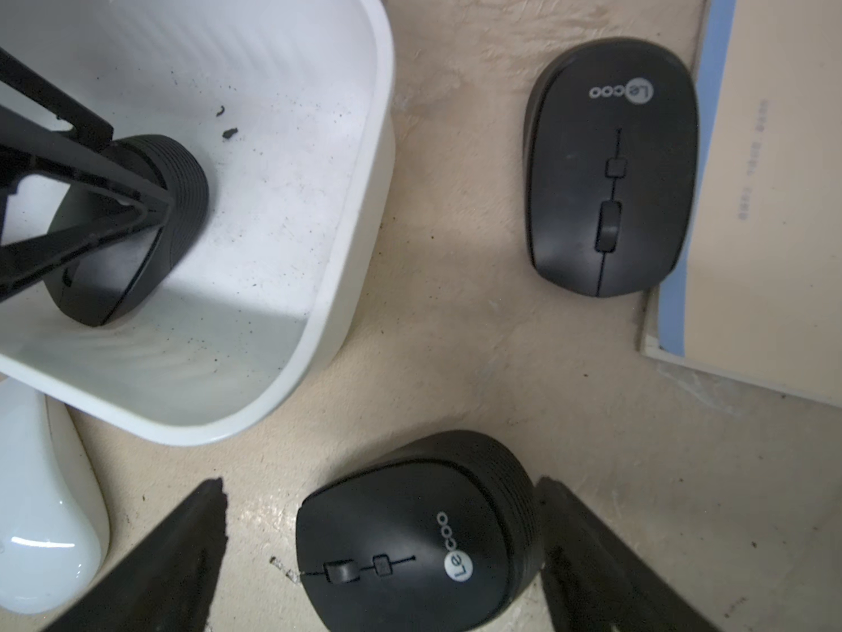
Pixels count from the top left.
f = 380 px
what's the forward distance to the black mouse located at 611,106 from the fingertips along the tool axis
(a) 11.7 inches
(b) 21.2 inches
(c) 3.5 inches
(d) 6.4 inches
(c) 3.5 inches

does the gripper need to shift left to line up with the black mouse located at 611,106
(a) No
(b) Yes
(a) No

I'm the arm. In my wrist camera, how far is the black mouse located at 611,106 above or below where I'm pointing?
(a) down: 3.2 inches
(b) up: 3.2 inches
(b) up: 3.2 inches

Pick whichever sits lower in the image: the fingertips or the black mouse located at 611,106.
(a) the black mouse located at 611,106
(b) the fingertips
(b) the fingertips

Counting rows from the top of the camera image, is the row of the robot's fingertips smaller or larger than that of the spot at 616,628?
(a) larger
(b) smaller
(b) smaller

